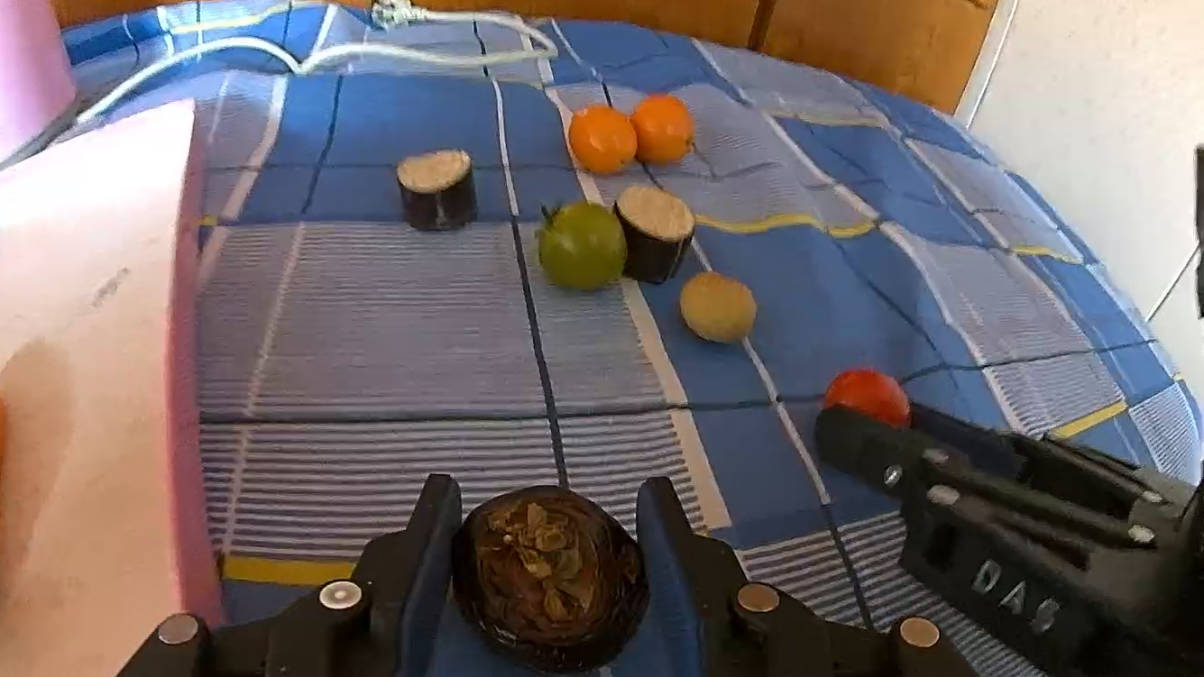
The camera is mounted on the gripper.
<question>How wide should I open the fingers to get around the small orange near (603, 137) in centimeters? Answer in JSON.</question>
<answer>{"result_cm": 3.5}</answer>
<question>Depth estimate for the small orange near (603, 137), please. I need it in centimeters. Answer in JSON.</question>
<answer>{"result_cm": 26.5}</answer>
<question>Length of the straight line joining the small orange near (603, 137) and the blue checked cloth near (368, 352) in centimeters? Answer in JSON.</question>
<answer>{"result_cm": 16.5}</answer>
